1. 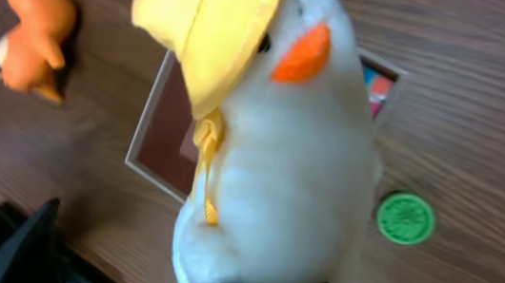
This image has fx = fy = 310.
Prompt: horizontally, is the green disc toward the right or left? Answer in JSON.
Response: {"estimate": "right"}

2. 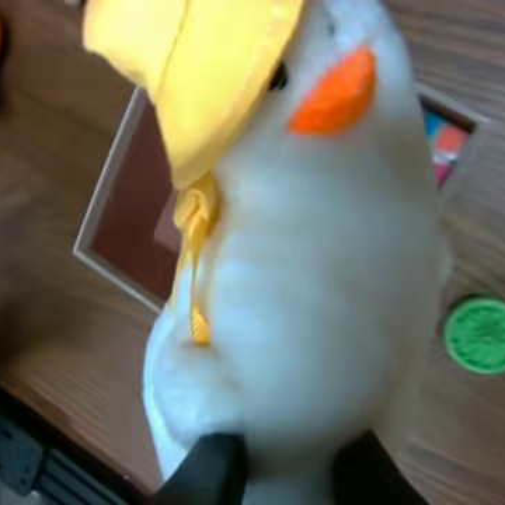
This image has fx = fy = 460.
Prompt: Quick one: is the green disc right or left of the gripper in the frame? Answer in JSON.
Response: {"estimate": "right"}

